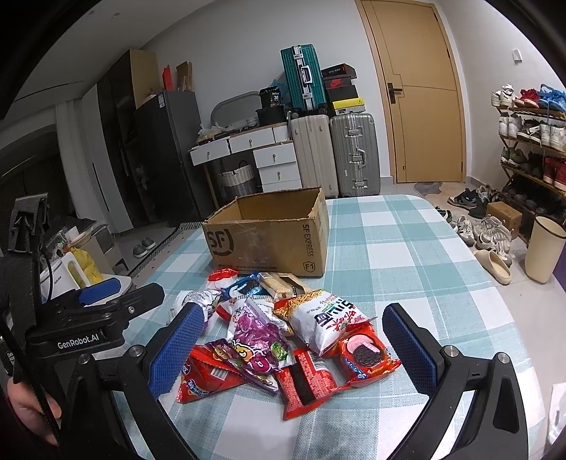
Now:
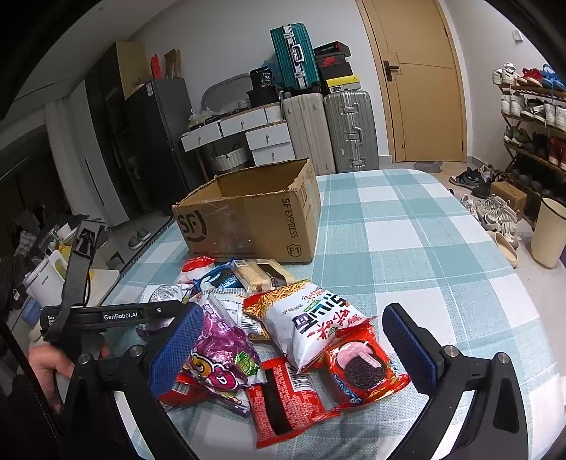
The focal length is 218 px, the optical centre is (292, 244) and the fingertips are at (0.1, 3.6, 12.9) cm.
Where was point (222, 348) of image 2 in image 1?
[261, 338]
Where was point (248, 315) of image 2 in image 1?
[277, 316]
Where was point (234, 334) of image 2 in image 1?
[267, 329]
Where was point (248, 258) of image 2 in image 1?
[270, 271]
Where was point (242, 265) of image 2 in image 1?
[267, 277]
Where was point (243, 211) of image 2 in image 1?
[268, 232]
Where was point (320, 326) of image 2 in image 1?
[335, 321]
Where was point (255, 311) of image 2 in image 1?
[282, 312]
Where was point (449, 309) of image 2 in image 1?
[434, 314]
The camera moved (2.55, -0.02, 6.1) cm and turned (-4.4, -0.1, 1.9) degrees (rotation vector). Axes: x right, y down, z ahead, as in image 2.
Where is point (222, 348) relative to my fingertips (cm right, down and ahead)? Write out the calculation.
Same point in image 1: (261, 338)
Lens distortion: too large to triangulate
Depth ≈ 14.8 cm
Right of the camera ≈ -5.4 cm
Down from the camera ≈ 8.0 cm
Offset = (right, down, depth) − fingertips = (-5.4, 8.0, 14.8) − (0.1, 3.6, 12.9) = (-5.5, 4.4, 1.9) cm
Between the fingers? no
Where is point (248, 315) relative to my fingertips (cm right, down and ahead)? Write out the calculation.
Same point in image 1: (277, 316)
Lens distortion: small
With the camera's turn undone = (277, 316) rotated by (4.4, 0.1, -1.9) degrees = (280, 298)
Shift in x = 280 − 248 = 32 px
Pixels from centre = 280 − 292 = -12 px
Depth = (focal length × move right − pixels from centre × move ahead) / shift = (218 × 2.55 − (-12) × 6.1) / 32 = (555.9 − (-73.2)) / 32 = 629.1 / 32 = 19.7 cm
Right of the camera ≈ -4.2 cm
Down from the camera ≈ 6.8 cm
Offset = (right, down, depth) − fingertips = (-4.2, 6.8, 19.7) − (0.1, 3.6, 12.9) = (-4.3, 3.2, 6.8) cm
Between the fingers? no
